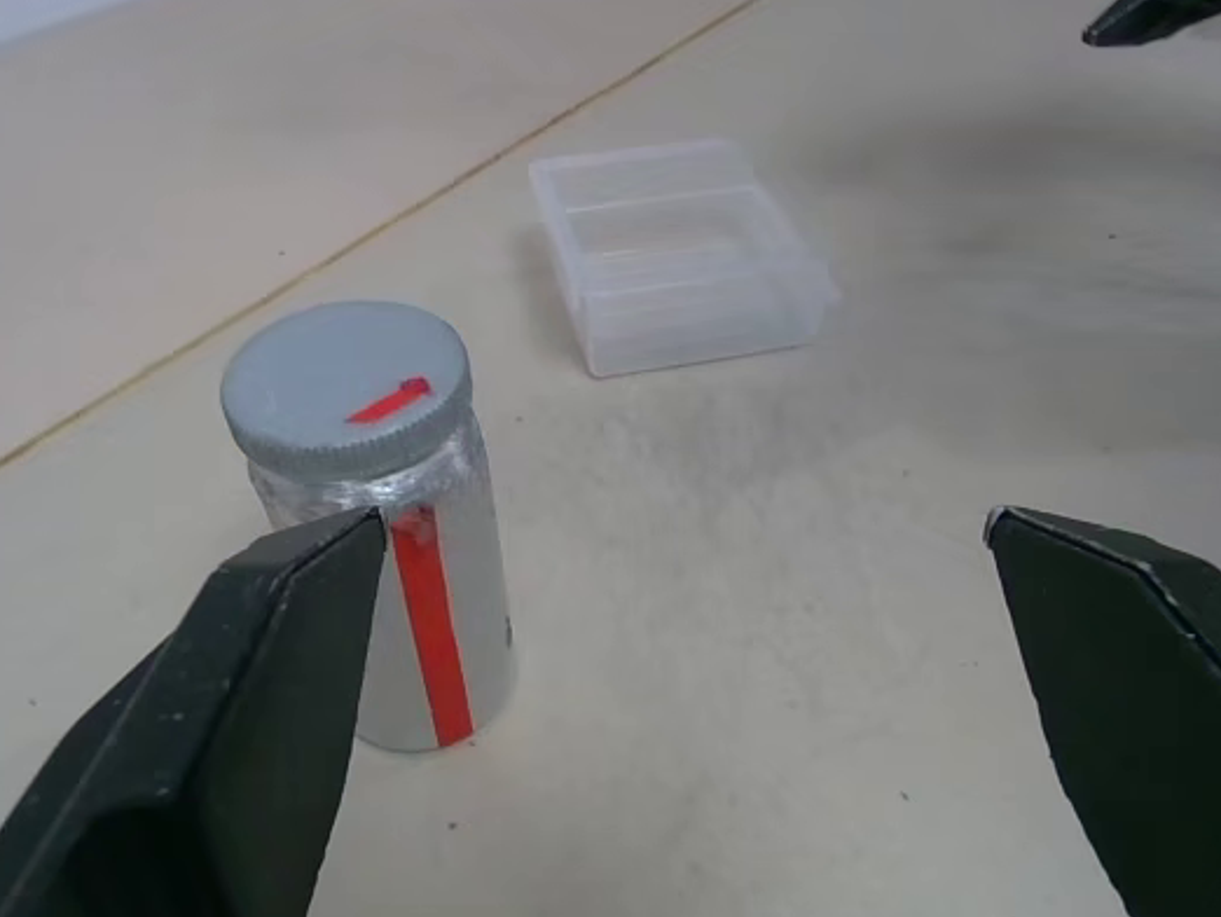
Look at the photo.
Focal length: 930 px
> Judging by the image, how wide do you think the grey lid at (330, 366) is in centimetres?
4.6
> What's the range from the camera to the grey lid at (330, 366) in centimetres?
17.8
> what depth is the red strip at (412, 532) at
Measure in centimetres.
18.8
